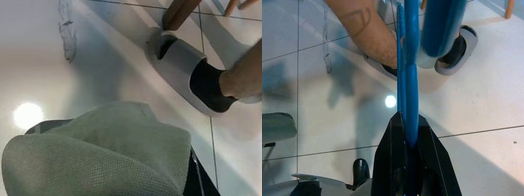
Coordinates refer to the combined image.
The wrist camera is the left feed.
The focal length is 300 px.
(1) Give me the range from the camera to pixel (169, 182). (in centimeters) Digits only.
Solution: 7.2
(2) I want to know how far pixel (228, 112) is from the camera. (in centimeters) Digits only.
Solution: 80.5
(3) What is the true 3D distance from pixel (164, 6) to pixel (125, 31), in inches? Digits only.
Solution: 5.8
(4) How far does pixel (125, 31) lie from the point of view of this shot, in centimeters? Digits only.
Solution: 79.6
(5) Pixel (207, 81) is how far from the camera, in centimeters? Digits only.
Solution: 71.0
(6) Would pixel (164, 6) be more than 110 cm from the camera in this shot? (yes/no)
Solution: no
